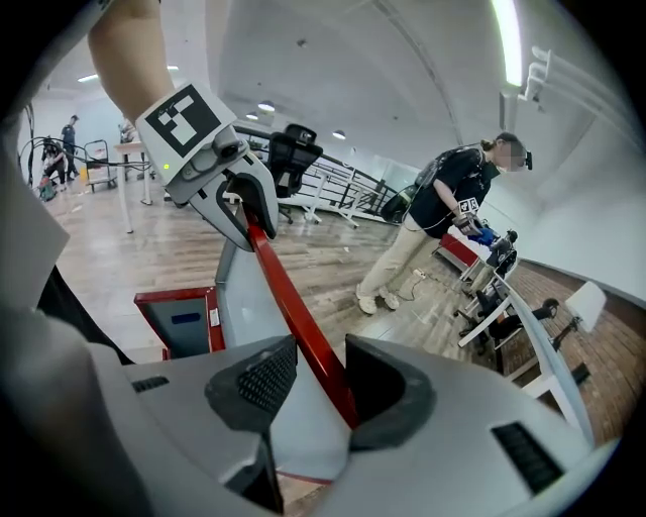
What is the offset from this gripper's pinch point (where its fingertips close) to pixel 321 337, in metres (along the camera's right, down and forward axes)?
(0.007, 0.005, 0.002)

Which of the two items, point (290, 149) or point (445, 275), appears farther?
point (445, 275)

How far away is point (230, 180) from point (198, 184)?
0.05 meters

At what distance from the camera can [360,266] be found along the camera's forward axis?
5.721ft

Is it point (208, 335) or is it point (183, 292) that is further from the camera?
point (183, 292)

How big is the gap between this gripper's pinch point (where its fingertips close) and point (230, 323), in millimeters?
219

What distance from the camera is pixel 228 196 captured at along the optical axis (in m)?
1.88

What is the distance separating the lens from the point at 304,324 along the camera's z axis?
0.11 metres

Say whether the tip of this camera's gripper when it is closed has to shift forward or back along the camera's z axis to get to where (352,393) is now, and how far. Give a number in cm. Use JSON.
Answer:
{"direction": "back", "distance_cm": 2.4}

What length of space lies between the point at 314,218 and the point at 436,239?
71.13 inches

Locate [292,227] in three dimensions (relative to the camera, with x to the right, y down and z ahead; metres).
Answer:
(-0.375, -0.427, 1.902)

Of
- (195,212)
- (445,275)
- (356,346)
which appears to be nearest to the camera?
(356,346)

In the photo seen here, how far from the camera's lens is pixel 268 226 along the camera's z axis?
0.20m

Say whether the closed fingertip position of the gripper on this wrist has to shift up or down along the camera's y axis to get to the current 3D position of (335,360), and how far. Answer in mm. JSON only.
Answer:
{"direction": "down", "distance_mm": 19}

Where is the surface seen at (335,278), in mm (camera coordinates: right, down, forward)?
(128, 156, 1389)

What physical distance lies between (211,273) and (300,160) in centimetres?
128.7

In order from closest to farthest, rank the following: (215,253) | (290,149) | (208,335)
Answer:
(208,335) → (215,253) → (290,149)

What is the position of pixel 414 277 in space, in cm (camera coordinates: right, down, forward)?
(136.9, 23.6, 205.0)

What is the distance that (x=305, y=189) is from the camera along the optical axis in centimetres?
267.2

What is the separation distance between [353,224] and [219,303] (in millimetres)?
2931

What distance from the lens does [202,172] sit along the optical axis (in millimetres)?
127

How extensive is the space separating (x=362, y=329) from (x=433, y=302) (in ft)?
4.34

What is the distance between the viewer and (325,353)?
0.332 ft

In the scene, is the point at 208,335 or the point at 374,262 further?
the point at 374,262

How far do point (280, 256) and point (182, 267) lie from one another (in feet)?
2.57

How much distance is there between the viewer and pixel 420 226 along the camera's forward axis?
34.17 inches

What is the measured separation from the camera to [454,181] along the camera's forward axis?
671 millimetres
